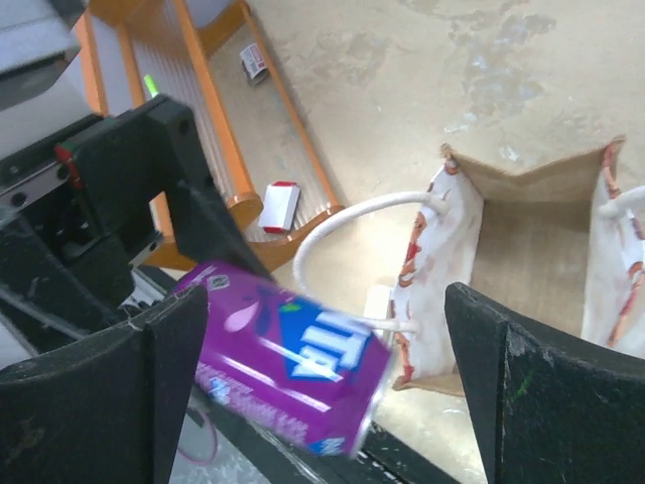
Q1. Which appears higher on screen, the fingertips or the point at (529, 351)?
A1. the fingertips

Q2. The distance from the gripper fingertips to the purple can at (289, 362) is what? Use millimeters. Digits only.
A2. 42

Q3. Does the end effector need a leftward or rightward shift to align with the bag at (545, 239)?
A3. right

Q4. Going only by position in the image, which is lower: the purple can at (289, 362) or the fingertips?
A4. the purple can at (289, 362)

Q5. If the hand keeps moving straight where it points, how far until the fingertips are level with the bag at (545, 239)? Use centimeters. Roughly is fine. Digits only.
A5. 19

